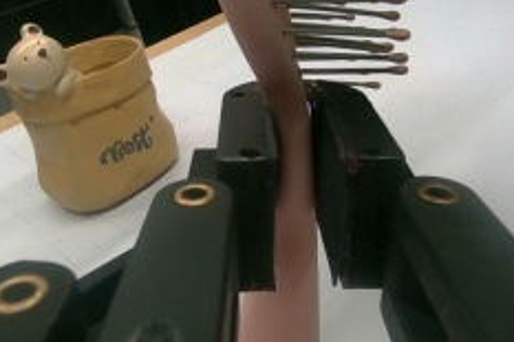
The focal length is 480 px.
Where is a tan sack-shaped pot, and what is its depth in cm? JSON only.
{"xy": [98, 124], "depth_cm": 24.9}
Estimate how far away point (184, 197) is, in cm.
7.6
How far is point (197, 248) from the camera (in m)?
0.063
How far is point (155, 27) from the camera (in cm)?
178.4
